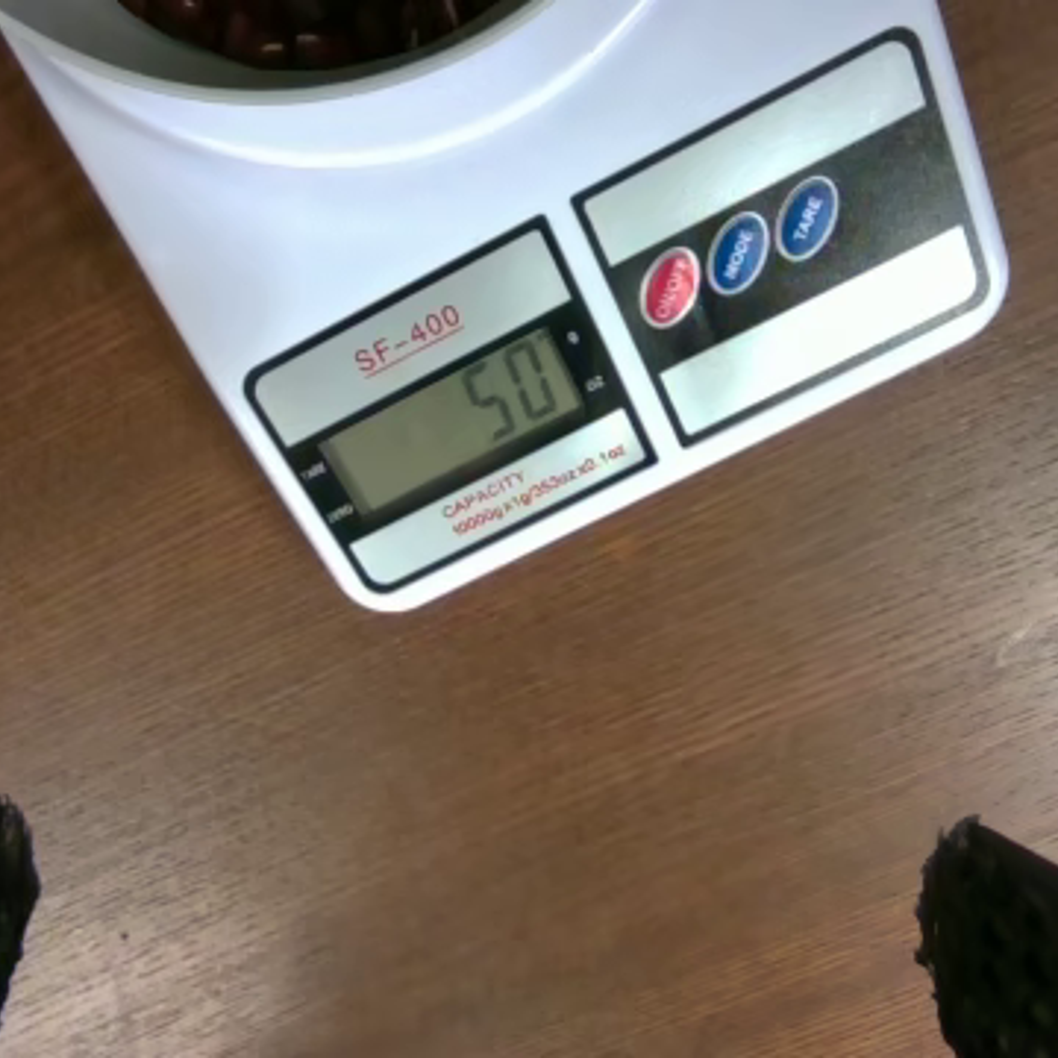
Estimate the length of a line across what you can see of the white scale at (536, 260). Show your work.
Actual span ≈ 16.5 cm
Opposite edges: (166, 305), (997, 305)
Span in pixels = 997 - 166 = 831 px
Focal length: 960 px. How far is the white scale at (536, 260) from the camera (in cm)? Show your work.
Distance = focal length × actual span / span in pixels = 960 × 16.5 / 831 = 19.1 cm
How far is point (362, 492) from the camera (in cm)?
20.1
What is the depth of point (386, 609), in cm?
21.1
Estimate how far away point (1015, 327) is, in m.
0.207
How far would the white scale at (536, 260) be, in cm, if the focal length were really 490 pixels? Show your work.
Distance = focal length × actual span / span in pixels = 490 × 16.5 / 831 = 9.7 cm
